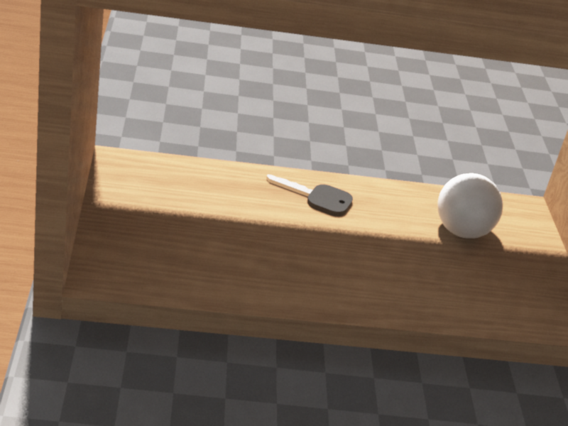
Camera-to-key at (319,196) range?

26.5 inches

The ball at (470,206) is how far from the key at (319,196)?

3.8 inches

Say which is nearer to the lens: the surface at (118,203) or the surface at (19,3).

the surface at (118,203)

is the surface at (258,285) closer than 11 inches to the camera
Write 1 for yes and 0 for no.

0

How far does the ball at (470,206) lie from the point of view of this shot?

25.2 inches

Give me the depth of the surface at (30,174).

80.3 inches

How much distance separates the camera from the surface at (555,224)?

27.4 inches

